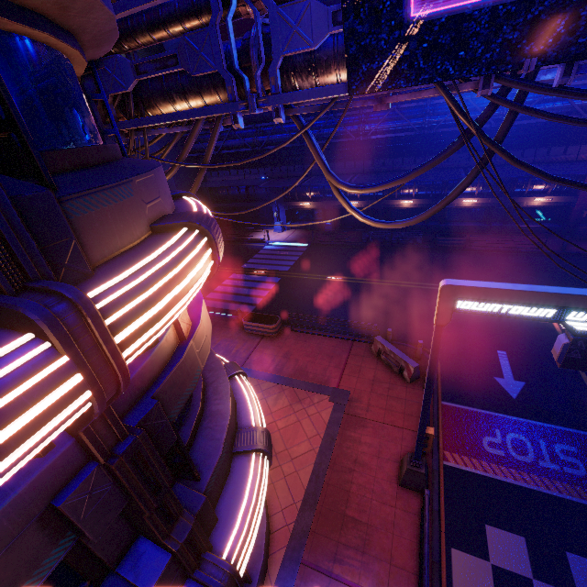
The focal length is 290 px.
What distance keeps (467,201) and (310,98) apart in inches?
965

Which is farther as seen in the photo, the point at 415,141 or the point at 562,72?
the point at 415,141

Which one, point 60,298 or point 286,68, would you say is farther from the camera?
point 286,68

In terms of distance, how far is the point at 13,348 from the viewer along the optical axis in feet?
5.81

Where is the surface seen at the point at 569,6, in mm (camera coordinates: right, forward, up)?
(3822, 4070, 3975)

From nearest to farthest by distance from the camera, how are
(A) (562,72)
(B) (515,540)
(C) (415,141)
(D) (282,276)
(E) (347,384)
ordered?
(A) (562,72) → (B) (515,540) → (E) (347,384) → (D) (282,276) → (C) (415,141)

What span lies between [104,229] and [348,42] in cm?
519

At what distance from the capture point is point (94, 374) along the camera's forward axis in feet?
6.80

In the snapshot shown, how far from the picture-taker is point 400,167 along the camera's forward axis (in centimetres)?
2597

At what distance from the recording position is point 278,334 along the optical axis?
54.9 ft

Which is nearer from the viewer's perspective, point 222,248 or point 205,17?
point 222,248

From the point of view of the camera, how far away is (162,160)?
29.1 feet

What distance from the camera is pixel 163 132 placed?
8680 mm

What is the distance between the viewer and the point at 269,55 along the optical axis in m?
6.28

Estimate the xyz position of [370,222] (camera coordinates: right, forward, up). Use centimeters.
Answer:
(203, 779, 189)

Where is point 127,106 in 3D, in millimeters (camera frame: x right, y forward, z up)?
(-4475, 7891, 5018)

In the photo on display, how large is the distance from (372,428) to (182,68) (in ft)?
41.3

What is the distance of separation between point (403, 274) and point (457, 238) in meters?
6.45

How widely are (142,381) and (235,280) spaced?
20.8 meters

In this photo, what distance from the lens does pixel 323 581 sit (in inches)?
302

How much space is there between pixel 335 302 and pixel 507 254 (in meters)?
14.5

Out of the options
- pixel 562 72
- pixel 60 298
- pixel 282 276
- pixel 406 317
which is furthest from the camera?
pixel 282 276

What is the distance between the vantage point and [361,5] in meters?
4.71
